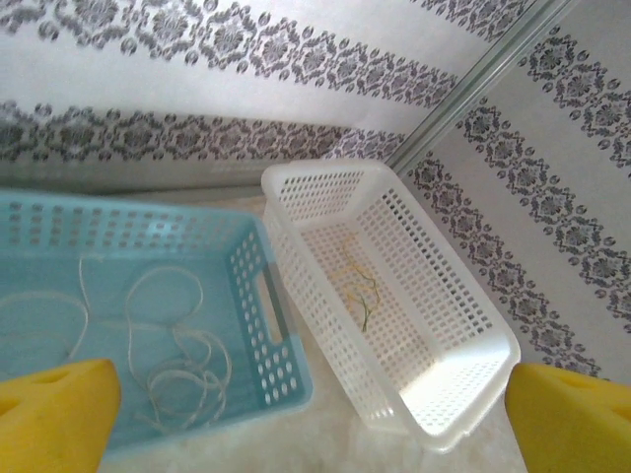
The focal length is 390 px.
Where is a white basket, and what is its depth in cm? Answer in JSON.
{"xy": [444, 286], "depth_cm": 56.8}
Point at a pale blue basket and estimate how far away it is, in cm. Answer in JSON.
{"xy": [261, 315], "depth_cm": 40.0}
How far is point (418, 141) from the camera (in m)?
0.74
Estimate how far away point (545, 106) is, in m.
0.60
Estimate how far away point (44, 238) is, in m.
0.35
